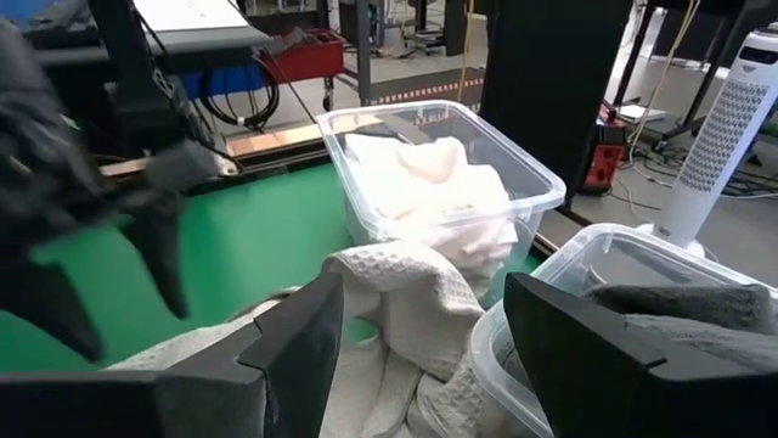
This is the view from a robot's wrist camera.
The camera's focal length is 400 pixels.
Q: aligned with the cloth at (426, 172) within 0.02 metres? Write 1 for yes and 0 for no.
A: 0
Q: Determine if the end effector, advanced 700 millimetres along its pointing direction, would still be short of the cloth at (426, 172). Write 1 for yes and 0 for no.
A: 0
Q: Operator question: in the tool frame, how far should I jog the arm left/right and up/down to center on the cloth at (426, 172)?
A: 0.026 metres to the right, then 0.053 metres down
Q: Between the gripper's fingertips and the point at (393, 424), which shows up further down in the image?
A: the point at (393, 424)
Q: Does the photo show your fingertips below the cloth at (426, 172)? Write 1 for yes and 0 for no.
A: 1
